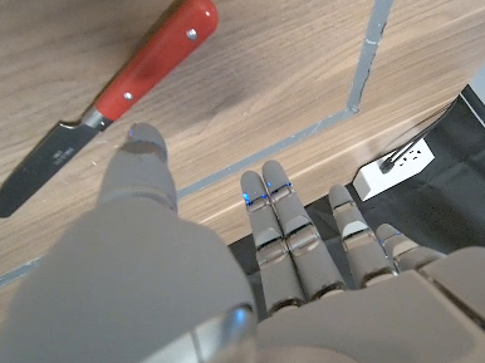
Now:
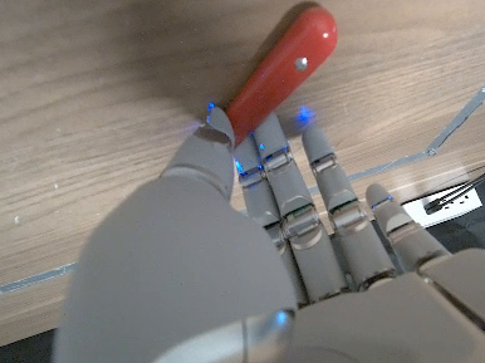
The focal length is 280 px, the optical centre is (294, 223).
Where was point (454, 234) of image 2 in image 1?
[417, 189]
